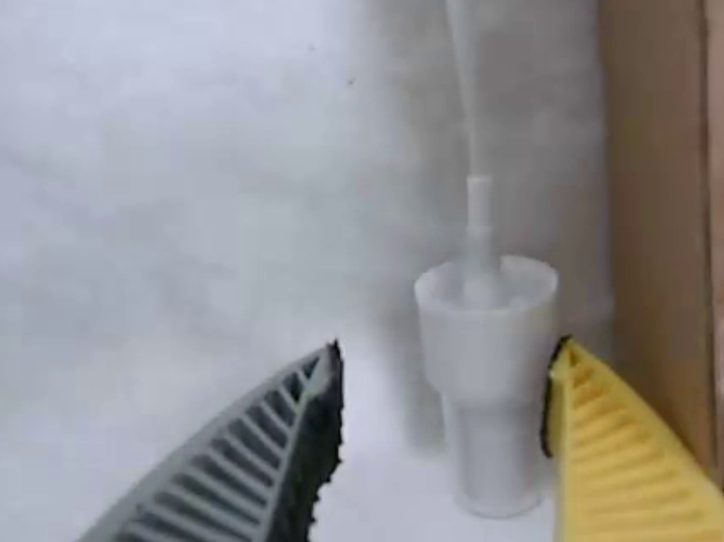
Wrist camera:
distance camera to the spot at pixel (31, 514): 6.2 inches
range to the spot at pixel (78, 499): 6.2 inches
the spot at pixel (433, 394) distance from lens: 5.9 inches
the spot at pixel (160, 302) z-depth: 5.8 inches
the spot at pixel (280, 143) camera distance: 5.4 inches
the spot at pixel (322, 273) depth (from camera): 5.7 inches
